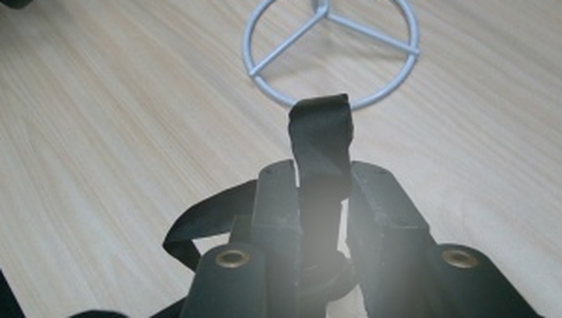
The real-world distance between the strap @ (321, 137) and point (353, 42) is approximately 243 millimetres.
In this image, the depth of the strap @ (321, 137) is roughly 97 millimetres.
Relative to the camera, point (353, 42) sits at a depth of 319 millimetres.
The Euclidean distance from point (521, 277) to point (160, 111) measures 270 millimetres.
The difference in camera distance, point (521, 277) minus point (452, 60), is -69 millimetres.
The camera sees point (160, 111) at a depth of 317 millimetres.
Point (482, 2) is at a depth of 320 millimetres.
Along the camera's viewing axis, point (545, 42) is 297 millimetres out.
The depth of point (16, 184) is 305 millimetres.
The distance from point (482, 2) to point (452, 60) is 63 millimetres.
